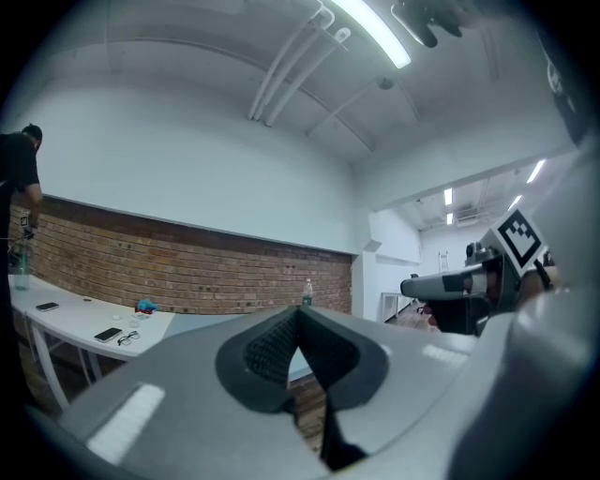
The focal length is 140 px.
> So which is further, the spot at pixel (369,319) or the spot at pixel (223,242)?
spot at pixel (369,319)
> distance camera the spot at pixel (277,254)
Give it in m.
1.31
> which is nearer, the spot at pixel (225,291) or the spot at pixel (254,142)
spot at pixel (225,291)
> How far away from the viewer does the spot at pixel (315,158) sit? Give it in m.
1.70
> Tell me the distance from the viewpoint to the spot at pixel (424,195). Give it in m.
1.40
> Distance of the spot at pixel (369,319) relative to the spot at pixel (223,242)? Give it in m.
2.06
